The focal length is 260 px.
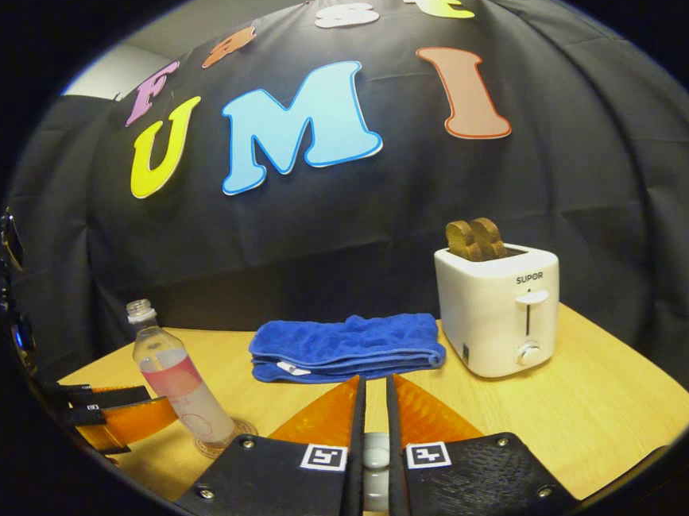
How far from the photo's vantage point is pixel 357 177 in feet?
1.494

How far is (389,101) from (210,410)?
0.618 m

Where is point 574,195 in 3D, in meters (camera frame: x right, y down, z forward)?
(0.467, -0.157, 0.349)

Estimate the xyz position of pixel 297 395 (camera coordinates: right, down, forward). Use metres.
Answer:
(-0.069, 0.209, 0.293)

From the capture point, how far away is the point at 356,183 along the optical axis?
458 millimetres

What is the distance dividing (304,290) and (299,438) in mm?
447

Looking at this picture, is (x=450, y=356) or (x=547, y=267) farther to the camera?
(x=450, y=356)

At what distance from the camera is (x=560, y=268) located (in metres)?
0.393

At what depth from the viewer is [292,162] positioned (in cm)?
47.0

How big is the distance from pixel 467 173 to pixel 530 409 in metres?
0.452

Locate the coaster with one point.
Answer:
[221,445]

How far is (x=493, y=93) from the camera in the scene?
376 mm

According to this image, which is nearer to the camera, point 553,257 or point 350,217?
point 553,257

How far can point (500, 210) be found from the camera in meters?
0.423

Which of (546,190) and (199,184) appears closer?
(546,190)

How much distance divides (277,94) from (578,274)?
2.647 feet

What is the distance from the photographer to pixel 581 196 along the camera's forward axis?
0.337 meters

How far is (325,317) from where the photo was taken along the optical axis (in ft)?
1.715
